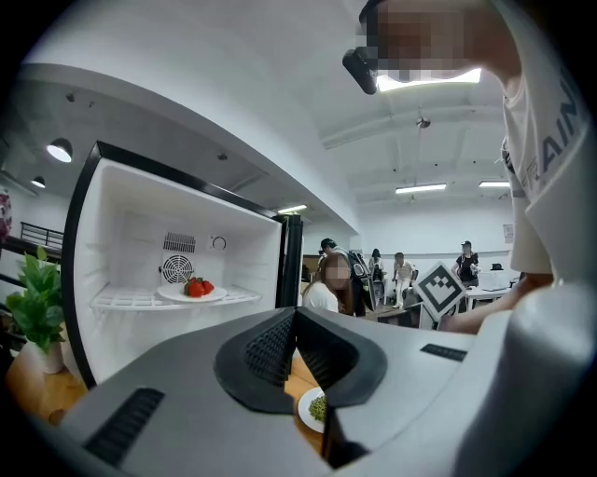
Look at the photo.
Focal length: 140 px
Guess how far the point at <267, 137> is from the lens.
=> 1.331 meters from the camera.
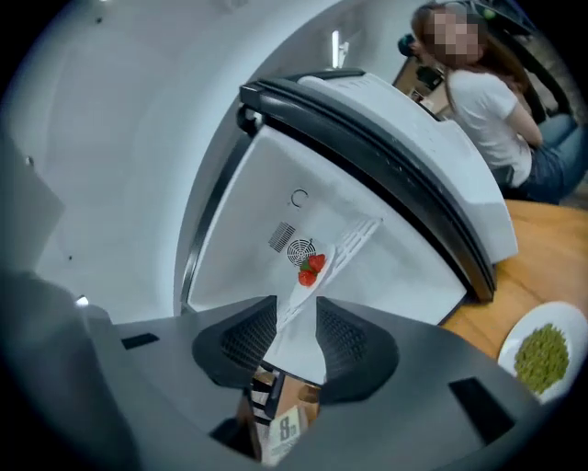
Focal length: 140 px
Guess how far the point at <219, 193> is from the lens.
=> 0.174 meters from the camera.
